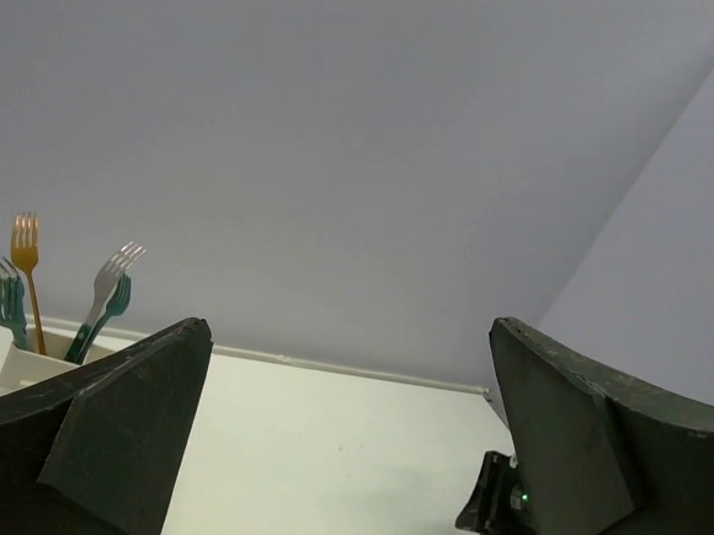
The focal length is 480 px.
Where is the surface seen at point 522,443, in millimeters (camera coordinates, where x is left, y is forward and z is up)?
(-42, 120, -44)

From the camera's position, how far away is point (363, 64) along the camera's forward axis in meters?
0.689

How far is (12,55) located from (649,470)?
0.722 meters

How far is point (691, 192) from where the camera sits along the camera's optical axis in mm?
862

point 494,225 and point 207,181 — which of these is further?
point 494,225

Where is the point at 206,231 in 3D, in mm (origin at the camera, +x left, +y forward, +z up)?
(232, 747, 55)

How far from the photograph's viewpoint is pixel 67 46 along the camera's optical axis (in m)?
0.577

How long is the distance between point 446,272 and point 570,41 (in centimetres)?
44.4

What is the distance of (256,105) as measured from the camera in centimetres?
67.4

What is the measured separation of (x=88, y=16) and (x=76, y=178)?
8.04 inches

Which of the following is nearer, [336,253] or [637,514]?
[637,514]

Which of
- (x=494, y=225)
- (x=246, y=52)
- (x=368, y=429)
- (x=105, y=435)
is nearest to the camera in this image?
(x=105, y=435)

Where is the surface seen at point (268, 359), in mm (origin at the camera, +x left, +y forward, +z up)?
(162, 888, -170)

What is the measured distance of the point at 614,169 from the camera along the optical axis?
3.053 feet

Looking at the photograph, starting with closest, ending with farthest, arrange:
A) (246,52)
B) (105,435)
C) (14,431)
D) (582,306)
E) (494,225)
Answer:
1. (14,431)
2. (105,435)
3. (246,52)
4. (494,225)
5. (582,306)

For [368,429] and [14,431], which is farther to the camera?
[368,429]

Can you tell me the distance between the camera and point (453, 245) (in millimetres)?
906

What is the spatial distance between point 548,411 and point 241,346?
32.29 inches

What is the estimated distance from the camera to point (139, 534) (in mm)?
104

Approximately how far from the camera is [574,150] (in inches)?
34.54

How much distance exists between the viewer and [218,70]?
0.638 meters

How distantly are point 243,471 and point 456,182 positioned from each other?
56.5 cm

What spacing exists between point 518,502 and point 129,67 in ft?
2.353
